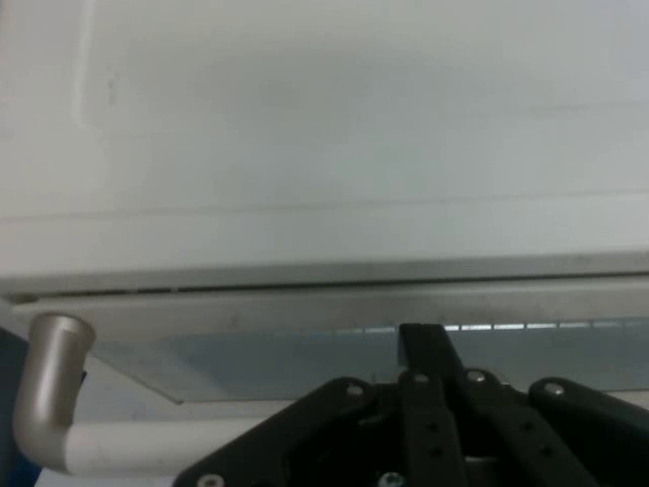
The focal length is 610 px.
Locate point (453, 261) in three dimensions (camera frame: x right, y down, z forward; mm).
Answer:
(42, 6, 200)

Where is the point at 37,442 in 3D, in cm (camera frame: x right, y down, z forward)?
(-9.2, 6.4, 19.8)

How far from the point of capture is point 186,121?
0.738ft

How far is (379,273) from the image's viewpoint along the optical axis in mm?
205

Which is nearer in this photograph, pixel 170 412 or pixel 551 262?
pixel 551 262

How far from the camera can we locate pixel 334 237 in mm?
204

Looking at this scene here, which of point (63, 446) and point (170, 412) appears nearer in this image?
point (63, 446)

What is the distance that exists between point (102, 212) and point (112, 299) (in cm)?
3.1

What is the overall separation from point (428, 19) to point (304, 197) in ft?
0.286

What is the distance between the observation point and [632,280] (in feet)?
0.692

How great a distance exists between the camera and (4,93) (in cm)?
23.3

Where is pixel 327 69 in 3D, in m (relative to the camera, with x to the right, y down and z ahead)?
(0.001, -0.065, 0.230)

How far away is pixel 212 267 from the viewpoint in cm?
20.2

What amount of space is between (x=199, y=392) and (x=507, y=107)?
0.262 m

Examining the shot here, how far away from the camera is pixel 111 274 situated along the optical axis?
8.06 inches

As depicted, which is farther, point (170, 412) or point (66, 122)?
point (170, 412)

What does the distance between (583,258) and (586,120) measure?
0.166ft

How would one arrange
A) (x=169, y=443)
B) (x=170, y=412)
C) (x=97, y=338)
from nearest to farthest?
(x=169, y=443) → (x=97, y=338) → (x=170, y=412)

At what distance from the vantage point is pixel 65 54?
23.9 centimetres

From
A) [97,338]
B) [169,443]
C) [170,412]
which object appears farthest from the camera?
[170,412]

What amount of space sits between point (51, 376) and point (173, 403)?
210mm

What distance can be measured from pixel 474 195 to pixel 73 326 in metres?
0.148

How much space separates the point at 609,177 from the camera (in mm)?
206
